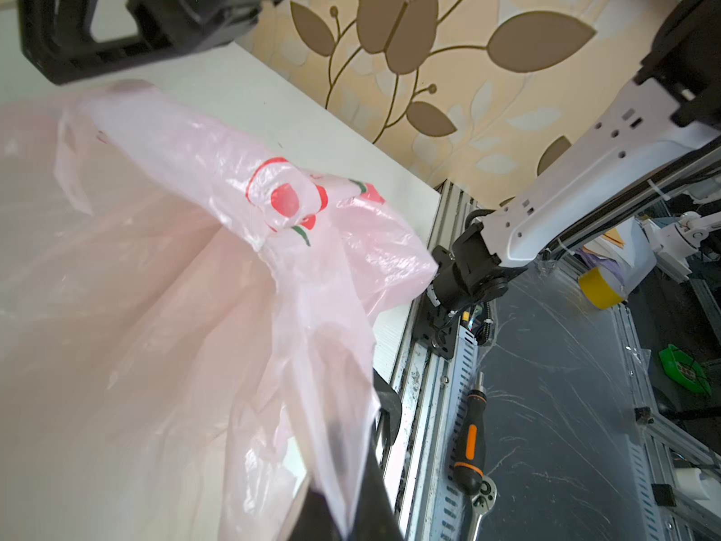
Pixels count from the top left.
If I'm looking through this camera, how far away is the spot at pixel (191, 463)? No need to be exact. 11 inches
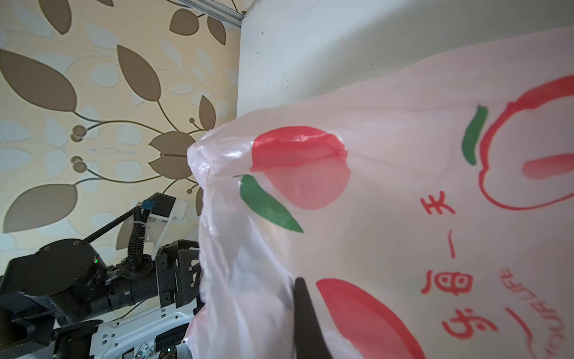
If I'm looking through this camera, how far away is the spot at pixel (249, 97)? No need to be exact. 24 inches
